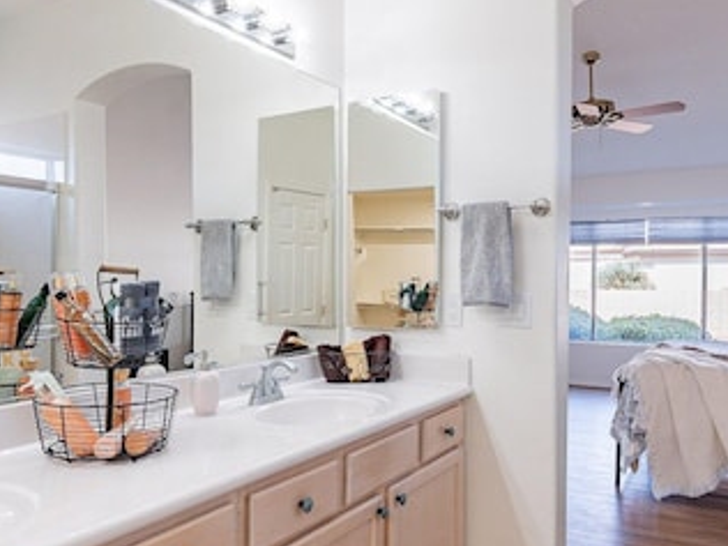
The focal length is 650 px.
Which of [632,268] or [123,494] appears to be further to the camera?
[632,268]

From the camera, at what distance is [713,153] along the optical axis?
21.4 ft

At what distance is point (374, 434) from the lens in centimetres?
179

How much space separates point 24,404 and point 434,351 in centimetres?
143

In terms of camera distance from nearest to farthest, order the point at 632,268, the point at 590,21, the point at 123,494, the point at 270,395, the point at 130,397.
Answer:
the point at 123,494
the point at 130,397
the point at 270,395
the point at 590,21
the point at 632,268

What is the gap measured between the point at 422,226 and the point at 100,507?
1670 mm

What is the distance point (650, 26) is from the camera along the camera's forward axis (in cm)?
367

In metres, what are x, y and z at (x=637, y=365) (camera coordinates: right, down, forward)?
(1.63, 0.55, 3.88)

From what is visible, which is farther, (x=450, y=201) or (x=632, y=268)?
(x=632, y=268)

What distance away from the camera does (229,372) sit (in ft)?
7.11

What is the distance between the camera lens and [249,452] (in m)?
1.48

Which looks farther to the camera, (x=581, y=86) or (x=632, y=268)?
(x=632, y=268)

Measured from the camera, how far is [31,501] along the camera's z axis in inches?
45.2

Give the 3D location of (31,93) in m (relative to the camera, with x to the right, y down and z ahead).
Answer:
(-0.82, -0.44, 1.62)

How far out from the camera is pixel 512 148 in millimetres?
2323

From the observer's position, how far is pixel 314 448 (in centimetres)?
154

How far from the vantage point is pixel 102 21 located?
177cm

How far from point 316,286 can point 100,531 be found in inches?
65.1

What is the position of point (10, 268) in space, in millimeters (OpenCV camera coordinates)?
(-836, -9, 1548)

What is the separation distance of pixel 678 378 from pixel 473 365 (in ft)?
6.44

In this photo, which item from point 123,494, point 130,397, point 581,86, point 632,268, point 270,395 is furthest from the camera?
point 632,268

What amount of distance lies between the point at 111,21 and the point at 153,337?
0.87 metres

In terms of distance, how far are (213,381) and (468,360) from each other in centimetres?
96
